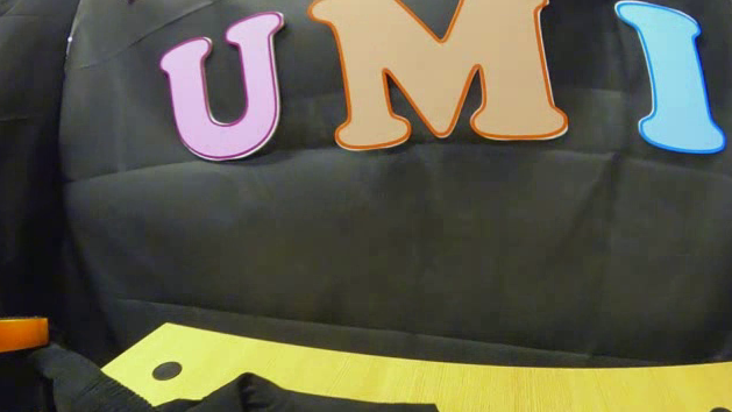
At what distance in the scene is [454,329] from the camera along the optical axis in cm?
57.7

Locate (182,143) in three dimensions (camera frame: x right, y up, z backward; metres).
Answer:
(-0.347, 0.157, -0.684)

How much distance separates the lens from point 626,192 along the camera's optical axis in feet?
1.504

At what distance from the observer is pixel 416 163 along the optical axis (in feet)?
1.840

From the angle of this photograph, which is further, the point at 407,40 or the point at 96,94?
the point at 96,94

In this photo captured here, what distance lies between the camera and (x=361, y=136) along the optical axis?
0.581 m

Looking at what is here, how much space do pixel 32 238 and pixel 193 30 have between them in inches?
28.28

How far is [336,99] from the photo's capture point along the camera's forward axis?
58.2cm

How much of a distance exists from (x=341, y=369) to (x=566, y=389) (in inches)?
12.35

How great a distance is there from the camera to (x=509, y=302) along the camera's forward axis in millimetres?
541

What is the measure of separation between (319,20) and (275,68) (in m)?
0.118

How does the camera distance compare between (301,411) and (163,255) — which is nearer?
(301,411)

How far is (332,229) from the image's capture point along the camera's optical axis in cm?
62.3

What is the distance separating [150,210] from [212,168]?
0.677 feet

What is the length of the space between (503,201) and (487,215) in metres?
0.034

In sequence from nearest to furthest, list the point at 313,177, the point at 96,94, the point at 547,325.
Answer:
the point at 547,325 < the point at 313,177 < the point at 96,94

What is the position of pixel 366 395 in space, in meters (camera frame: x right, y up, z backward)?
(0.003, -0.268, -0.431)

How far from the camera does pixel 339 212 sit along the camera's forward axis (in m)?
0.614

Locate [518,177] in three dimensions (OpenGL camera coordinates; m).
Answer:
(0.212, 0.055, -0.514)

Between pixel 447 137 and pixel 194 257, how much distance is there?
54.8cm

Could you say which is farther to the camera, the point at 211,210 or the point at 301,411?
the point at 211,210

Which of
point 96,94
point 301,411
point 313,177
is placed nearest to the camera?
point 301,411

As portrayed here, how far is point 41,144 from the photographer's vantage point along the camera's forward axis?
76.0 centimetres
